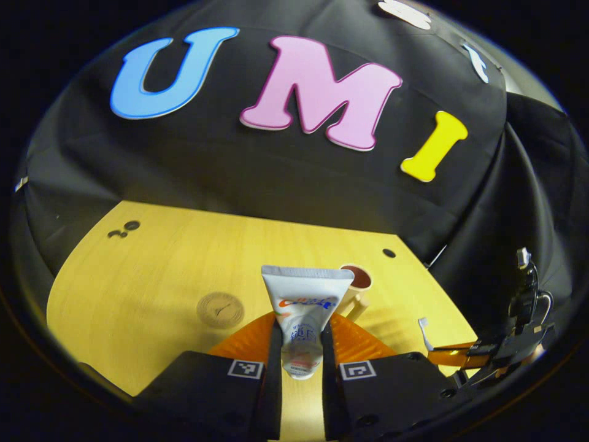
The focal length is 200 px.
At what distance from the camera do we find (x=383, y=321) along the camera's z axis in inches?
14.43

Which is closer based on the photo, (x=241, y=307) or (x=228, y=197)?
(x=241, y=307)

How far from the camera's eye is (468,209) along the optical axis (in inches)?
25.47

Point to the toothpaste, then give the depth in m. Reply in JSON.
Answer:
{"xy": [305, 306], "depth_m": 0.101}

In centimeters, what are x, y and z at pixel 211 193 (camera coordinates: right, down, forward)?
(-24.3, -9.1, 53.2)

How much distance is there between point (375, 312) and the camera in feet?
1.279

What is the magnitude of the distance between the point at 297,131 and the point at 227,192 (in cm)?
27.4

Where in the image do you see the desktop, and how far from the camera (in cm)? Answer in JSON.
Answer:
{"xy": [157, 276], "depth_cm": 33.3}

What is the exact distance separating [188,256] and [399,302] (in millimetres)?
557

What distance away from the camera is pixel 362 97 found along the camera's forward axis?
37.8 centimetres

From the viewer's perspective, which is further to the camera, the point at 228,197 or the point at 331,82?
the point at 228,197

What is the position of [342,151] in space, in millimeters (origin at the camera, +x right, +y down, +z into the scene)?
(125, -213, 485)

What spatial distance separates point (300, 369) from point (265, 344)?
0.060 m

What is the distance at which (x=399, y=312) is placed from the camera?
0.398 meters

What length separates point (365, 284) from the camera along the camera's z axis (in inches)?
13.65

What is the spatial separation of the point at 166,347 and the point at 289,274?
12.57 inches

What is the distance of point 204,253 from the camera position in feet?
1.452

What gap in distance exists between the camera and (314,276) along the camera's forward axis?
92 mm

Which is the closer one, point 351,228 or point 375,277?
point 375,277
